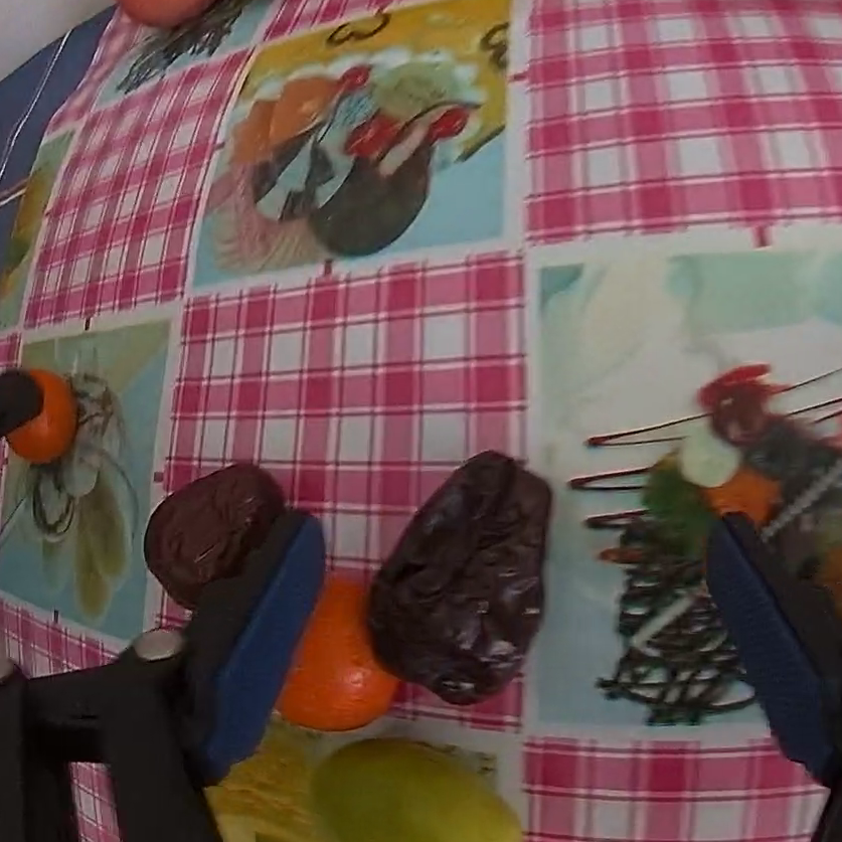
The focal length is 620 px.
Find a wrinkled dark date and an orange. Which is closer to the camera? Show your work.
Wrinkled dark date: pixel (460, 596), depth ≈ 11.8 cm
Orange: pixel (46, 437), depth ≈ 18.1 cm
Compare the depths: 11.8 < 18.1
Closer to the camera: wrinkled dark date
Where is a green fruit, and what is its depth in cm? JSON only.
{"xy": [421, 831], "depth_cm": 9.9}
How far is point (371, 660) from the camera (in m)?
0.120
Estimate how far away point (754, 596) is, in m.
0.088
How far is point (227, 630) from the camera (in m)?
0.075
